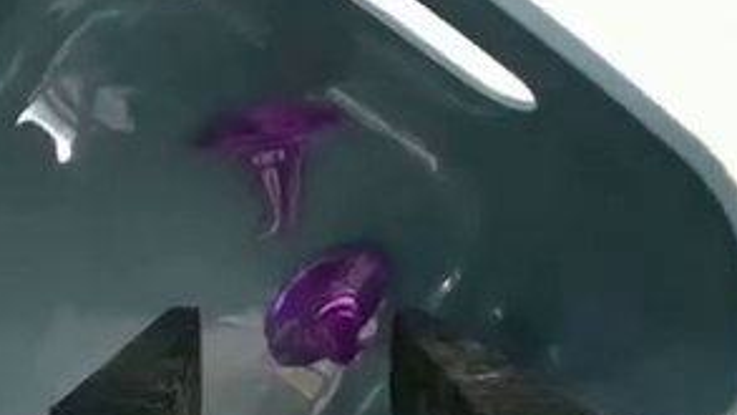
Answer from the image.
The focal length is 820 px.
Compare pixel (220,197) with pixel (179,373): which one is closer to the camera?
=> Pixel (179,373).
Compare pixel (677,328) with pixel (94,388): which one is closer to the camera?
=> Pixel (94,388).
Compare pixel (406,86) with pixel (438,358): which one is closer to the camera?
=> Pixel (438,358).
Range to pixel (464,207)?
=> 14.2 cm.
Between pixel (220,197) and pixel (677,328), what's the distance?
=> 7.0 cm.
